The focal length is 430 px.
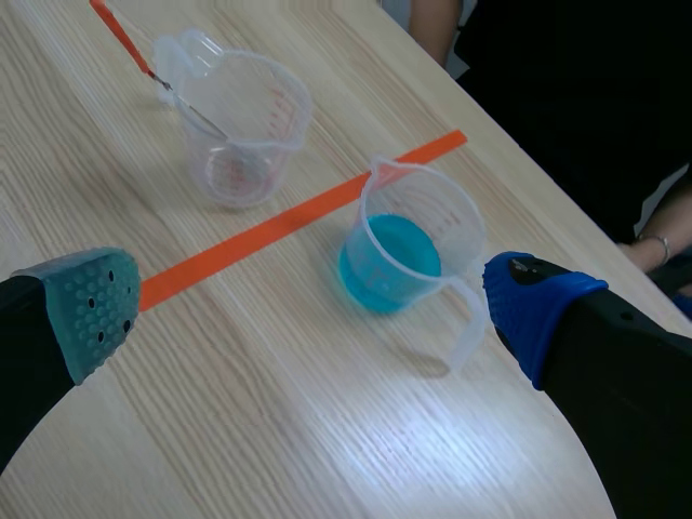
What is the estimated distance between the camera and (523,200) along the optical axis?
0.466m

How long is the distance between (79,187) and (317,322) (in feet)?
0.667

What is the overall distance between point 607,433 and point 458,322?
293mm

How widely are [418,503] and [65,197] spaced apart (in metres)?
0.330

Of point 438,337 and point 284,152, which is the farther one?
point 438,337

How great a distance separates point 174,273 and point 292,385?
11.7 centimetres

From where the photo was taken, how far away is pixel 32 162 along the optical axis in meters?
0.308

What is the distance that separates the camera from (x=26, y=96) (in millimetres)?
331

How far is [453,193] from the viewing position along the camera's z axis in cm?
31.7

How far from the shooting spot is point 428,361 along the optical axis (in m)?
0.336

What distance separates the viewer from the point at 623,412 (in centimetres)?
7.1

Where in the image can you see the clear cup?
(240, 117)

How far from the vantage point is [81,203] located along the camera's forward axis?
306mm

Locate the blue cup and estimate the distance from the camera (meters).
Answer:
(402, 243), 0.351 meters

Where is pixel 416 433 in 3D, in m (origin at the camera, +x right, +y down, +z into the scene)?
(0.047, 0.128, 0.306)

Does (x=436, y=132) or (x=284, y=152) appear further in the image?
(x=436, y=132)

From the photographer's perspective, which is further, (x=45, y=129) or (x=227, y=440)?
(x=45, y=129)

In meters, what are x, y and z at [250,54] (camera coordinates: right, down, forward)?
(-0.075, -0.148, 0.306)

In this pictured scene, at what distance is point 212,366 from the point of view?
0.283m
